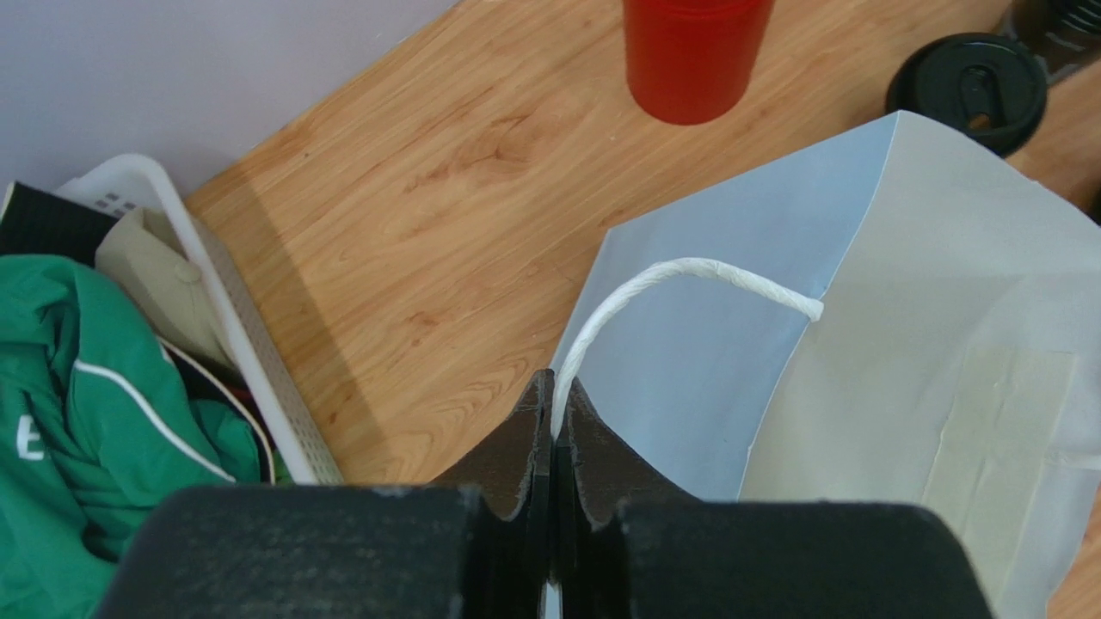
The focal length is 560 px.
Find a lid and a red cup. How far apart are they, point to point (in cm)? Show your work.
Lid: pixel (981, 83), depth ≈ 33.8 cm
Red cup: pixel (691, 52), depth ≈ 37.4 cm
Difference across the image ≈ 17.4 cm
Depth difference = 37.4 − 33.8 = 3.6 cm
Distance = √(difference across the image² + depth difference²) = √(17.4² + 3.6²) = 17.8 cm
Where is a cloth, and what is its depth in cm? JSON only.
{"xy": [77, 388], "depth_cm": 33.0}
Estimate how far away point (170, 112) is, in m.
0.449
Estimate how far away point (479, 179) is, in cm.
49.2
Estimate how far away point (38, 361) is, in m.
0.323
